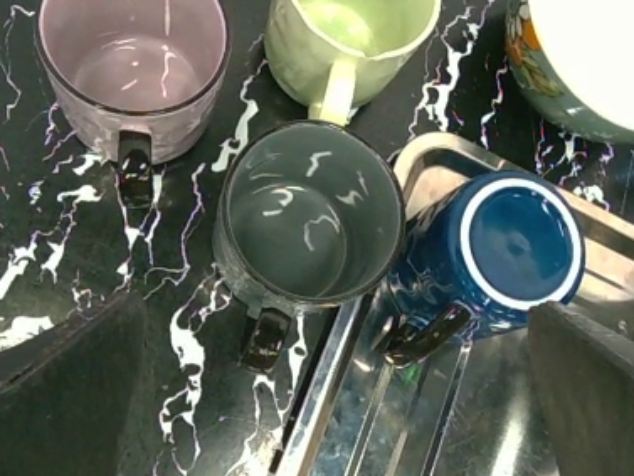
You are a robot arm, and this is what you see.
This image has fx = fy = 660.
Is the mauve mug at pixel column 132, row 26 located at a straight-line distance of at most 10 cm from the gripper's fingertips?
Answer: no
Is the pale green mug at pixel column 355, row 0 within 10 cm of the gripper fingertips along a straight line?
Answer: no
